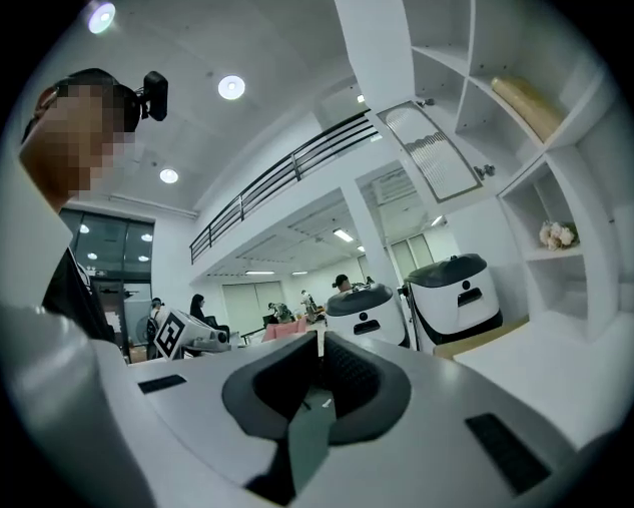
point (356, 199) z-depth ... 1.9 metres
nearer the camera, the cabinet door or point (237, 183) ... the cabinet door
